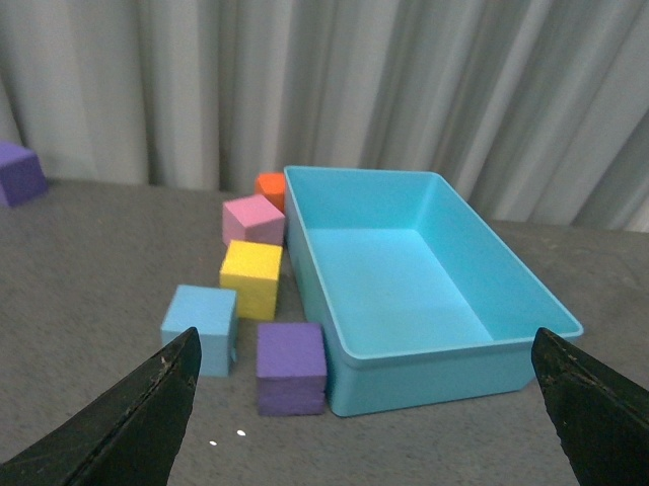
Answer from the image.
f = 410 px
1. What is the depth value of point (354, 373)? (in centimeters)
~31.8cm
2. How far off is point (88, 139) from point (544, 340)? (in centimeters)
~66.6cm
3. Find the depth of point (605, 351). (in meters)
~0.500m
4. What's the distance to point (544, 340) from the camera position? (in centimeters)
~9.5cm
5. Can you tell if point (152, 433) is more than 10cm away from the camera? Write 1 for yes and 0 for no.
0
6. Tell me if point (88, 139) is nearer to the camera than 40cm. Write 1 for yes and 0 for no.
0
